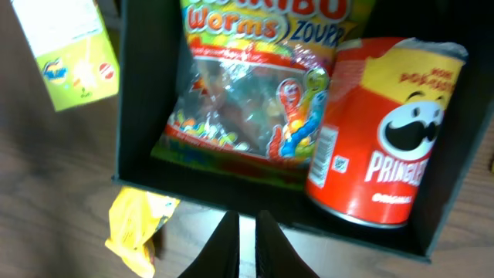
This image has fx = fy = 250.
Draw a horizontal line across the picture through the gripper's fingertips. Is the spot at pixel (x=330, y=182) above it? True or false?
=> True.
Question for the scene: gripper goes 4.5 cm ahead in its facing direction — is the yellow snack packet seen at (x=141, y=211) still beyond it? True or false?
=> True.
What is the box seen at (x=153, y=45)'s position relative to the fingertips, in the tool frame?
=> 6.0 cm left, 5.8 cm up, 10.1 cm forward.
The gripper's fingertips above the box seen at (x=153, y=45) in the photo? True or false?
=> False.
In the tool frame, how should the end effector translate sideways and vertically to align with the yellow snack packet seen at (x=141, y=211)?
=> 9.6 cm left, 8.6 cm down.
